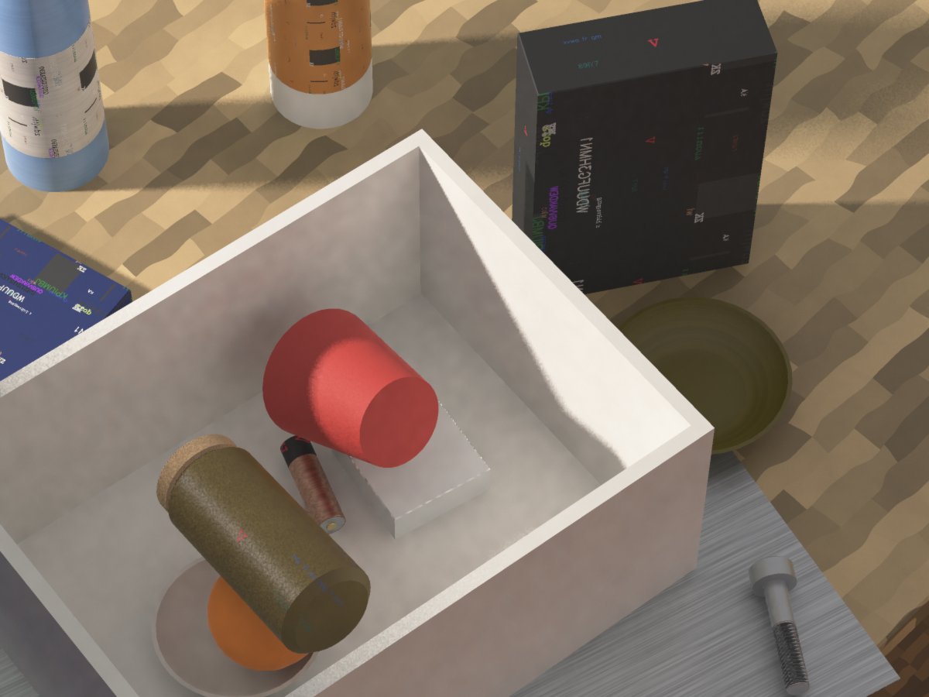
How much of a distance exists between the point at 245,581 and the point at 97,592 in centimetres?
18.7

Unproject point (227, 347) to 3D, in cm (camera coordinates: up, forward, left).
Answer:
(0.1, 205.7, 15.8)

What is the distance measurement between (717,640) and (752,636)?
0.078 ft

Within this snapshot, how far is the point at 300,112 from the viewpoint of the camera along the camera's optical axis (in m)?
2.253

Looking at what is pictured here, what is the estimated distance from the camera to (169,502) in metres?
1.936

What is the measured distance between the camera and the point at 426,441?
79.32 inches

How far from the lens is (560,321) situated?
1997 mm

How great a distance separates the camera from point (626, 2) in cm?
233.5

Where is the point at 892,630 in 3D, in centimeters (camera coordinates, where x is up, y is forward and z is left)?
(-18.5, 202.6, -28.2)

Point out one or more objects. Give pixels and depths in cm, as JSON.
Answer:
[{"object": "jar", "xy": [263, 544], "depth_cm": 188.0}, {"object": "battery", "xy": [313, 483], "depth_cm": 205.9}]

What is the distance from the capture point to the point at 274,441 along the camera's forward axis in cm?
210.3

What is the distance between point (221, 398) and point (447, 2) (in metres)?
0.410

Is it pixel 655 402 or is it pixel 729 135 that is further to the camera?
pixel 729 135

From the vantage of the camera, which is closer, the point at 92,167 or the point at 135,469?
the point at 135,469

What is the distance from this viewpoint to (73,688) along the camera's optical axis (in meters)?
1.894

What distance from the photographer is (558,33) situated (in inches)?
79.22

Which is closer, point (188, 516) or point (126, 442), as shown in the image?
point (188, 516)

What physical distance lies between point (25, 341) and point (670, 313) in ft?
1.467
